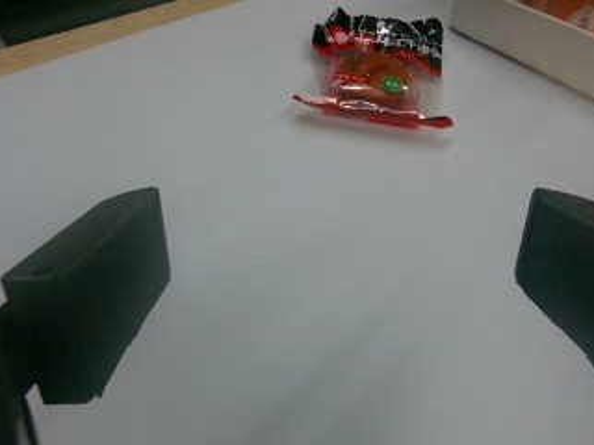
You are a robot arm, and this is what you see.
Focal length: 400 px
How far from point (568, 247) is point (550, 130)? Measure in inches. 11.6 inches
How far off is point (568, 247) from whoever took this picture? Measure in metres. 0.075 metres
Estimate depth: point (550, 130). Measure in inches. 12.4 inches
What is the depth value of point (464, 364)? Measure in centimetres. 19.3 centimetres
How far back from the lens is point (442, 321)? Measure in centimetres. 20.6 centimetres
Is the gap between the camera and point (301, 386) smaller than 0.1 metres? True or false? false
